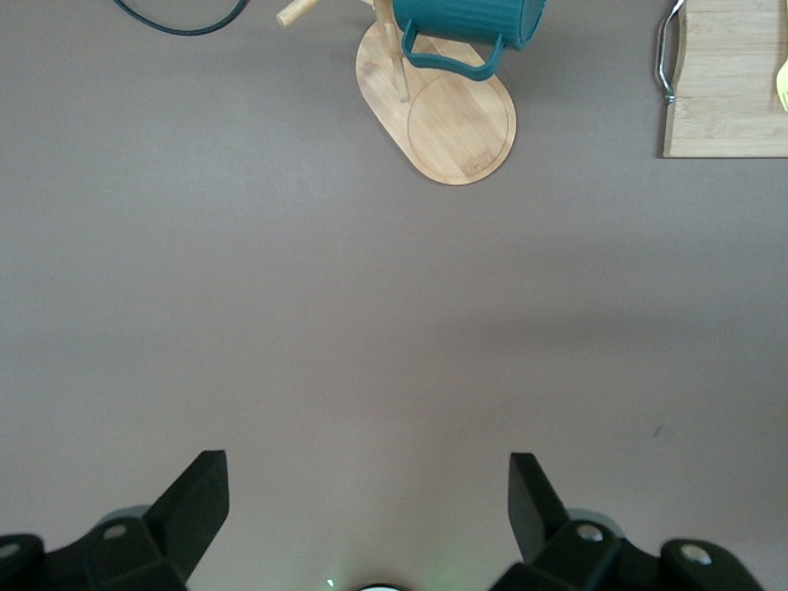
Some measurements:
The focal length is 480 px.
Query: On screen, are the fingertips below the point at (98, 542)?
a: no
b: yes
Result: a
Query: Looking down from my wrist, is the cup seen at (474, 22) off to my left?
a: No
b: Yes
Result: a
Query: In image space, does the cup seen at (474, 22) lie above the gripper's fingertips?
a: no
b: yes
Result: b
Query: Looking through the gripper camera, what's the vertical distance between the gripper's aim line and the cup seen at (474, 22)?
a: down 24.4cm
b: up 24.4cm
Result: b
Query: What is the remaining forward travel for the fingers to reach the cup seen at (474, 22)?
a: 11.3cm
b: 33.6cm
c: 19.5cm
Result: c
